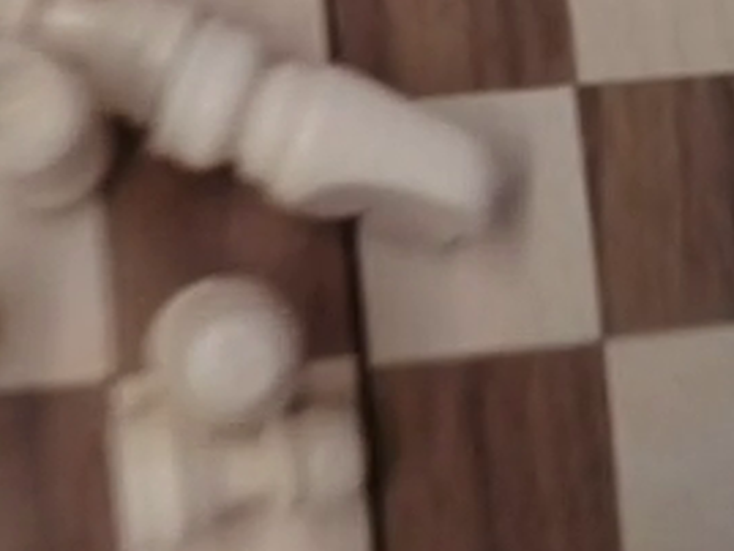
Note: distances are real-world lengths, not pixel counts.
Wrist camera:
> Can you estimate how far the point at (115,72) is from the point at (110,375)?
The distance is about 3.5 cm.
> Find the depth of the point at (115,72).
Depth: 14.7 cm.
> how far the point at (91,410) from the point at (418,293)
The distance is about 4.0 cm.
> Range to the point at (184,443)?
It's 14.6 cm away.
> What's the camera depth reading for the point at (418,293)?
Depth: 16.4 cm.
